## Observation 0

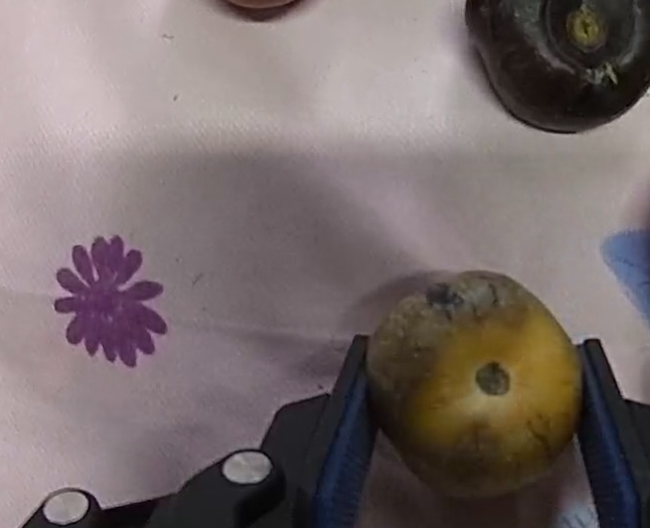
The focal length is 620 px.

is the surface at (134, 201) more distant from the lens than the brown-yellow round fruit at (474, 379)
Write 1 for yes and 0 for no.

1

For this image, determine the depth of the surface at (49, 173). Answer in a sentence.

From the lens, the surface at (49, 173) is about 13.2 cm away.

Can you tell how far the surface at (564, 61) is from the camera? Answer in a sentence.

As far as I can tell, the surface at (564, 61) is 12.0 cm from the camera.

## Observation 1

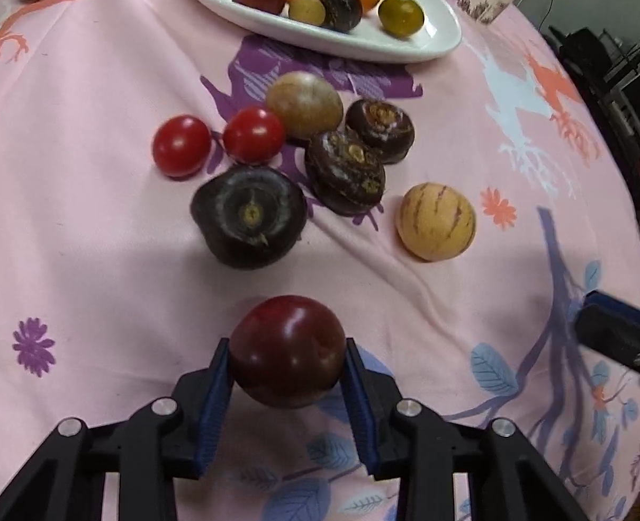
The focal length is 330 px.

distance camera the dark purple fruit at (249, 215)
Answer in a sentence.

From the viewpoint of this photo, the dark purple fruit at (249, 215) is 13.1 cm away.

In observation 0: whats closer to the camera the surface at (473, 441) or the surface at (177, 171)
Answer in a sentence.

Of the surface at (473, 441) and the surface at (177, 171), the lower depth value goes to the surface at (473, 441).

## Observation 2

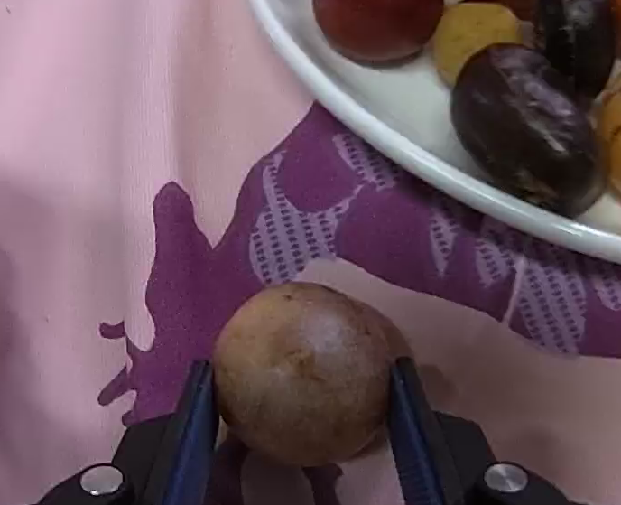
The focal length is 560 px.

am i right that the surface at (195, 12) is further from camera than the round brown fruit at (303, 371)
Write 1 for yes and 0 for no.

1

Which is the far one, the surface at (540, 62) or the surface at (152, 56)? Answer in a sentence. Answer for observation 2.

Checking the surface at (540, 62) against the surface at (152, 56), the farther from the camera turns out to be the surface at (152, 56).

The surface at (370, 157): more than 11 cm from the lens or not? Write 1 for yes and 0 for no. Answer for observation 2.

1

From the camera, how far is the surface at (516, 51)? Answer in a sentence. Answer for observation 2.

The photo places the surface at (516, 51) at a depth of 12.1 cm.

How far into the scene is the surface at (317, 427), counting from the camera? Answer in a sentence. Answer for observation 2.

The surface at (317, 427) has a depth from the camera of 11.1 cm.

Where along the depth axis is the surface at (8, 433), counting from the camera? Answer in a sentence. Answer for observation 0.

From the lens, the surface at (8, 433) is about 12.3 cm away.

